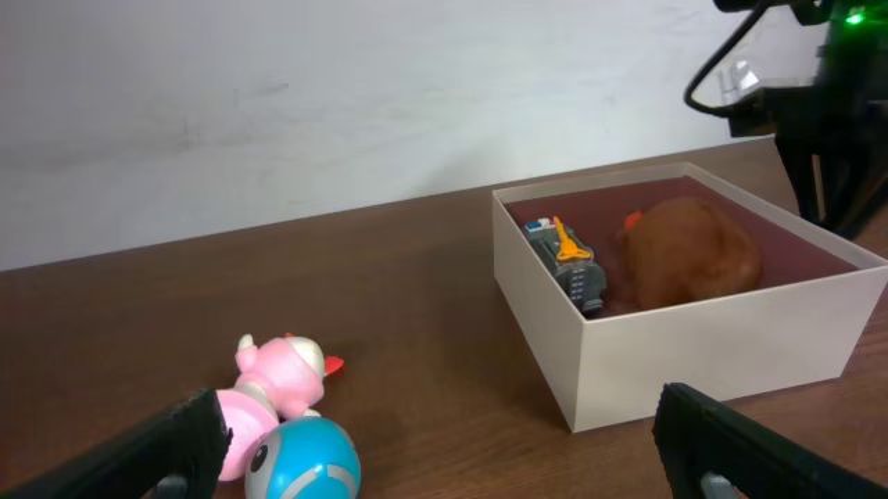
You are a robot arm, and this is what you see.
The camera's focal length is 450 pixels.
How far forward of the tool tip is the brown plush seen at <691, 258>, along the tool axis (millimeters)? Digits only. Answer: 225
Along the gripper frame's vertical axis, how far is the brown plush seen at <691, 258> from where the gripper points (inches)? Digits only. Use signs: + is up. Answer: -3.1
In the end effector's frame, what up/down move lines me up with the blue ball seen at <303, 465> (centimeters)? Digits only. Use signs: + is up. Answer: -11.9
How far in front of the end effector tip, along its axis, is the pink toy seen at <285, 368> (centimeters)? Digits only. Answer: 16.7
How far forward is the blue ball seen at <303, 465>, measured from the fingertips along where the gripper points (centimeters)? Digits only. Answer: 8.0
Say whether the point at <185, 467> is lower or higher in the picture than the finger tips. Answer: lower
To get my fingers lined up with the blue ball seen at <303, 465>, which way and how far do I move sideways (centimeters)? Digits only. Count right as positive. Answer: -6.9
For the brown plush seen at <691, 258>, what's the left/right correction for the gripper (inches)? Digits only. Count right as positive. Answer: 7.2
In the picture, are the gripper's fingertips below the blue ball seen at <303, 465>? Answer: no
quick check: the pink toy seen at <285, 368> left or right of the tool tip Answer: left
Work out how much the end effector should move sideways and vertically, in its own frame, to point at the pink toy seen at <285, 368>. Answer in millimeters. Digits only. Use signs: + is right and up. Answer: [-108, -133]
